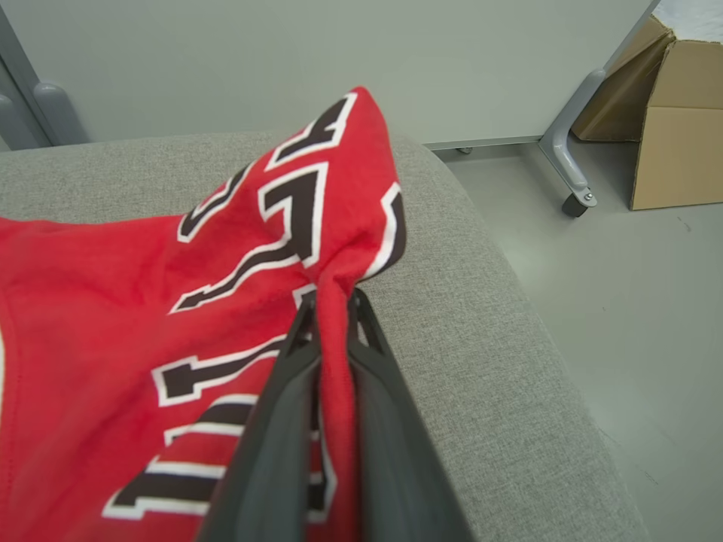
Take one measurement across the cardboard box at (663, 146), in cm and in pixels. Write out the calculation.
Physical span ≈ 36.3 cm
Edge pixels: (643, 209), (699, 41)
Span in pixels = √((699 - 643)² + (209 - 41)²) = 177 px
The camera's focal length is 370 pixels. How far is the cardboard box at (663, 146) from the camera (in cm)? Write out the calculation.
Depth = focal length · physical span / span in pixels = 370 · 36.3 / 177 = 75.9 cm
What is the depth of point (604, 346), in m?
0.683
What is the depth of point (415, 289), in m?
0.240
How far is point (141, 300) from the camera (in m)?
0.194
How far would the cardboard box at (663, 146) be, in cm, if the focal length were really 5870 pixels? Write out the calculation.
Depth = focal length · physical span / span in pixels = 5870 · 36.3 / 177 = 1203.8 cm
